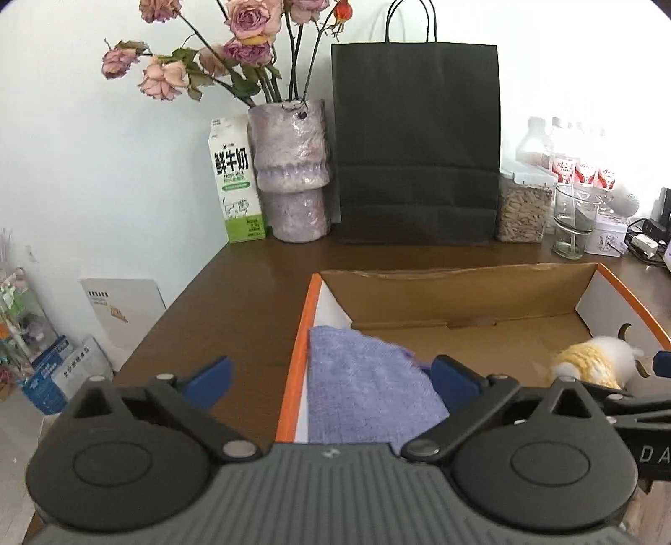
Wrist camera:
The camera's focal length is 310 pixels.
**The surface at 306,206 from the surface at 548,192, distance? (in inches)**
16.4 in

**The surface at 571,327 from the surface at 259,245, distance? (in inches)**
19.9 in

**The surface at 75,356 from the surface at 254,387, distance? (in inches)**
50.1 in

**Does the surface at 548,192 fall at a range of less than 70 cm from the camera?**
yes

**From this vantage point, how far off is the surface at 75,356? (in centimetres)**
98.3 cm

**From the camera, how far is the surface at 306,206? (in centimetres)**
51.6 cm

